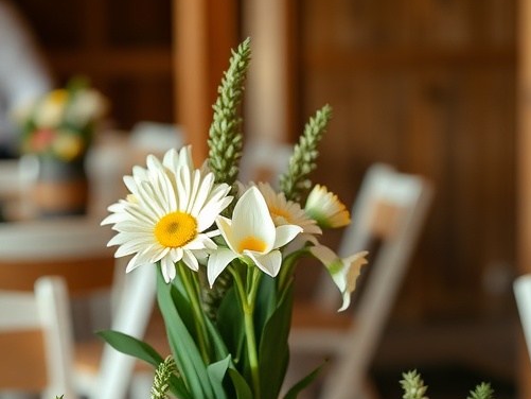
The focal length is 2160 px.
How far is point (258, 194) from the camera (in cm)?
161.4
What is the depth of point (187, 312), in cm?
172.8
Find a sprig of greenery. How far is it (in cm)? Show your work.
Location: (229, 119)
Endpoints: (220, 180), (243, 40)
Size in the image = sqrt((243 - 220)^2 + (180 - 40)^2) = 142 px
Physical size ≈ 11.1 cm
Depth = focal length * physical size / size in the image = 2160 * 11.1 / 142 = 168.8 cm
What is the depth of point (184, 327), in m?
1.72
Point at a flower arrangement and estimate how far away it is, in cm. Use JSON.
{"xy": [228, 275], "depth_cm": 175.2}
